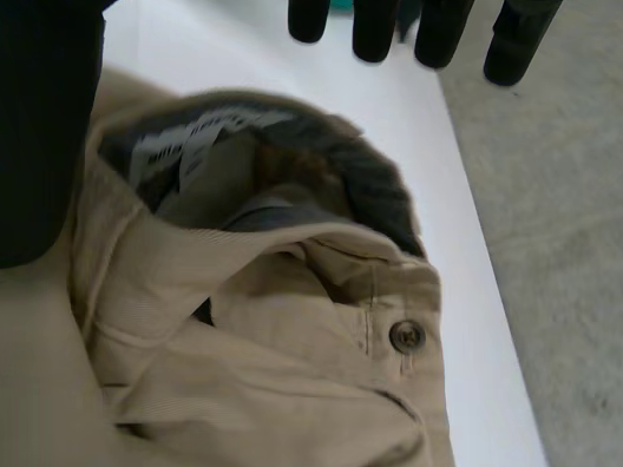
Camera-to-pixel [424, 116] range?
Around 66.6 centimetres
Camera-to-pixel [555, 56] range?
Around 66.3 centimetres
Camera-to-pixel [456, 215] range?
Around 62.6 centimetres
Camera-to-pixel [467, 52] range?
Around 75.3 centimetres
